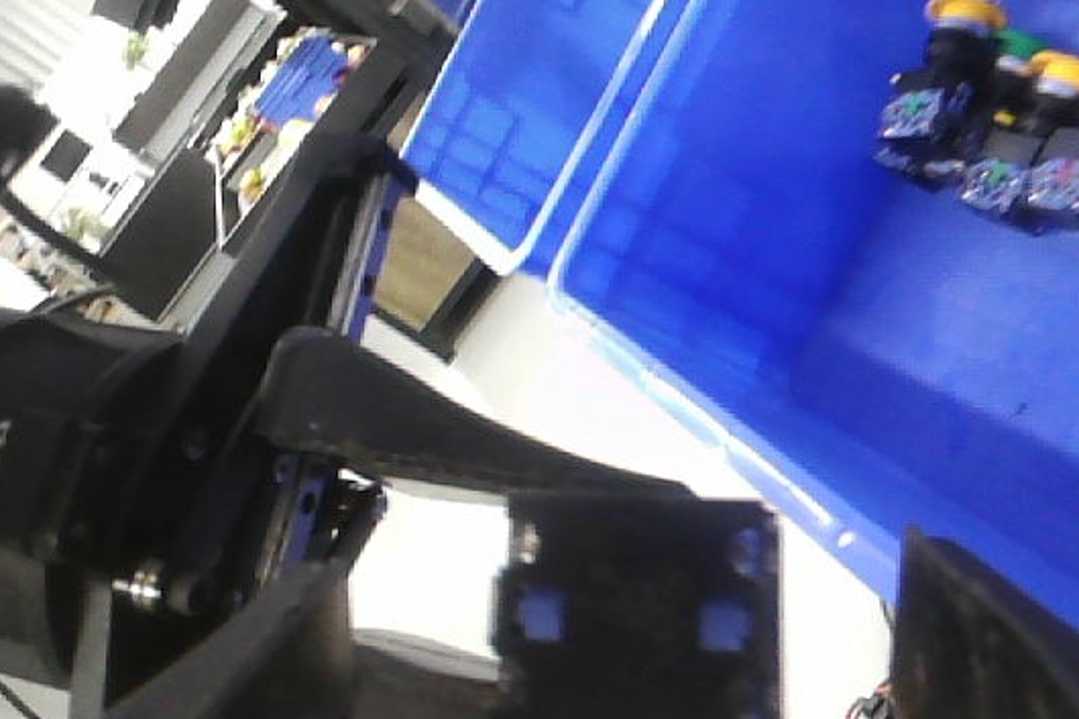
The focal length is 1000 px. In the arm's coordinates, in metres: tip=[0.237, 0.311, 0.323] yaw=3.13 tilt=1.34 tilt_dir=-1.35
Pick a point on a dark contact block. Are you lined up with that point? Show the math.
Dark contact block: pixel (640, 628)
Spot straight below the gripper: (635, 628)
Gap right in the picture ≈ 0.000 m
Gap up in the picture ≈ 0.001 m
Picture right, in the arm's axes = (cos(yaw), sin(yaw)) = (cos(3.13), sin(3.13)) = (-1.000, 0.012)
Picture up, in the arm's axes = (-sin(yaw), cos(yaw)) = (-0.012, -1.000)
Move = gap right · picture right + gap up · picture up = 0.000 · (-1.000, 0.012) + 0.001 · (-0.012, -1.000) = (0.000, -0.001) m
Goal = tip + move = (0.237, 0.311) + (0.000, -0.001) = (0.237, 0.310) m
Distance to move = √(0.000² + (-0.001)²) = 0.001 m
Lined up (within 0.02 m)? 0.001 < 0.02, so yes
